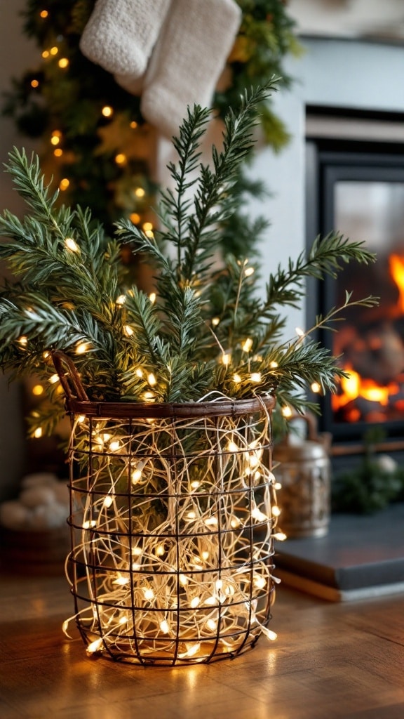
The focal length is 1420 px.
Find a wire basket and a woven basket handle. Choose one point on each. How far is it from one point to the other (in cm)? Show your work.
Wire basket: pixel (170, 525), depth: about 172.2 cm
Woven basket handle: pixel (69, 377), depth: about 171.7 cm
Gap in the image plane: about 21.7 cm
Depth gap = 172.2 - 171.7 = 0.5 cm
Total distance = sqrt(gap in the image plane^2 + depth gap^2) = sqrt(21.7^2 + 0.5^2) = 21.7 cm
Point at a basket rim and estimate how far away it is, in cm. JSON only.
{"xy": [170, 409], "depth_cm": 164.5}
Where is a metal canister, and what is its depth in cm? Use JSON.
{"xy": [304, 481], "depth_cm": 230.4}
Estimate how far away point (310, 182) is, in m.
2.569
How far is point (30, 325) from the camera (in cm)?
157.7
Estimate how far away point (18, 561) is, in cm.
228.3
